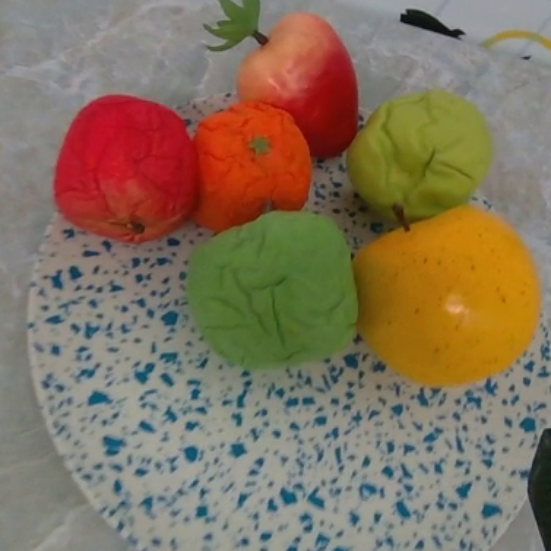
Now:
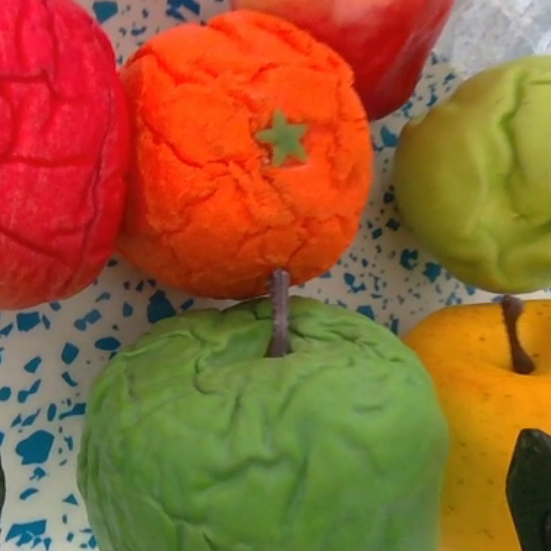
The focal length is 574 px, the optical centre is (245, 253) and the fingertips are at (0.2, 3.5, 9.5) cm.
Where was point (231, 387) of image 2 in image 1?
[237, 231]
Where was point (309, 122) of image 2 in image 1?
[269, 136]
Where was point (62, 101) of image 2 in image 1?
[165, 137]
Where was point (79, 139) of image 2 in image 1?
[173, 150]
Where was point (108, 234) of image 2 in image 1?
[189, 190]
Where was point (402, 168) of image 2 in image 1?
[350, 170]
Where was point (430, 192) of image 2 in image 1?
[361, 173]
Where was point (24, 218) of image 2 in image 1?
[155, 175]
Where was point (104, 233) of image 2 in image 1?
[186, 188]
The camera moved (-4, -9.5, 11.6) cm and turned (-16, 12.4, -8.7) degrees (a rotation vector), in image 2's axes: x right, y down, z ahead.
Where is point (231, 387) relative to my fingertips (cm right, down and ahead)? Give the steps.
Match in image 1: (237, 231)
Lens distortion: small
Without the rotation = (237, 231) rotated by (16, -12.4, 8.7) degrees = (123, 50)
Shift in y = 50 − 387 = -337 px
Pixels from centre = 50 − 253 = -203 px
Depth = (focal length × move down − pixels from centre × move ahead) / shift = (574 × (-9.5) − (-203) × 11.6) / (-337) = (-5453 − (-2354.8)) / (-337) = -3098.2 / (-337) = 9.2 cm
Right of the camera = (x − centre x) × depth / focal length = (231 − 245) × 9.2 / 574 = -0.2 cm
Down from the camera = (y − centre y) × depth / focal length = (387 − 253) × 9.2 / 574 = 2.1 cm
Offset = (right, down, depth) − fingertips = (-0.2, 2.1, 9.2) − (0.2, 3.5, 9.5) = (-0.4, -1.4, -0.3) cm
Would the fingertips close on that exact spot? maybe
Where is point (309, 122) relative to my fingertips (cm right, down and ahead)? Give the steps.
Match in image 1: (269, 136)
Lens distortion: small
Without the rotation = (269, 136) rotated by (16, -12.4, 8.7) degrees = (172, -53)
Shift in y = -53 − 122 = -175 px
Pixels from centre = -53 − 253 = -306 px
Depth = (focal length × move down − pixels from centre × move ahead) / shift = (574 × (-9.5) − (-306) × 11.6) / (-175) = (-5453 − (-3549.6)) / (-175) = -1903.4 / (-175) = 10.9 cm
Right of the camera = (x − centre x) × depth / focal length = (309 − 245) × 10.9 / 574 = 1.2 cm
Down from the camera = (y − centre y) × depth / focal length = (122 − 253) × 10.9 / 574 = -2.5 cm
Offset = (right, down, depth) − fingertips = (1.2, -2.5, 10.9) − (0.2, 3.5, 9.5) = (1.0, -6.0, 1.4) cm
Would the fingertips close on that exact spot? no
